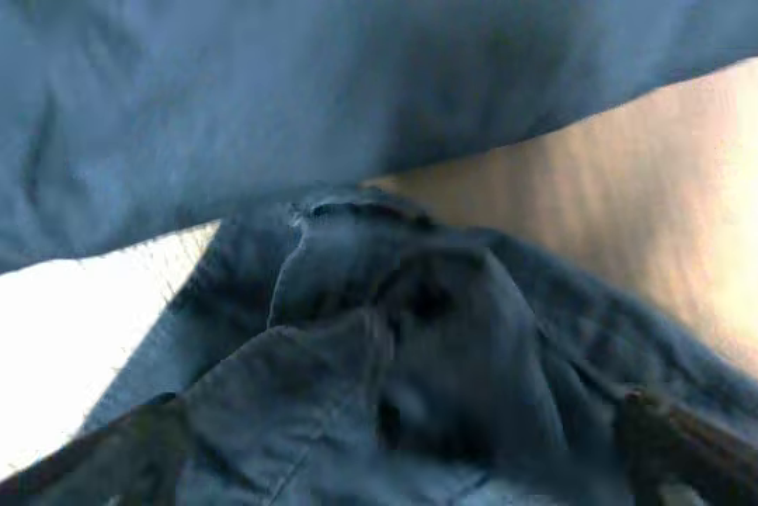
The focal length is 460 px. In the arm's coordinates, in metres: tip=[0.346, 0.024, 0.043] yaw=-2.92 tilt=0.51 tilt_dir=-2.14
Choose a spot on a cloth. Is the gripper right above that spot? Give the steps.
Cloth: at (364, 318)
Where the gripper would land: (340, 347)
Error right in the picture ≈ 0.007 m
Error up in the picture ≈ 0.009 m
Picture right, in the arm's axes = (cos(yaw), sin(yaw)) = (cos(-2.92), sin(-2.92)) = (-0.976, -0.220)
Picture up, in the arm's axes = (-sin(yaw), cos(yaw)) = (0.220, -0.976)
Move = error right * picture right + error up * picture up = 0.007 * (-0.976, -0.220) + 0.009 * (0.220, -0.976) = (-0.005, -0.010) m
Goal = tip + move = (0.346, 0.024) + (-0.005, -0.010) = (0.341, 0.014) m
Length of the move = sqrt((-0.005)^2 + (-0.010)^2) = 0.011 m
Lined up (within 0.02 m)? 0.011 < 0.02, so yes
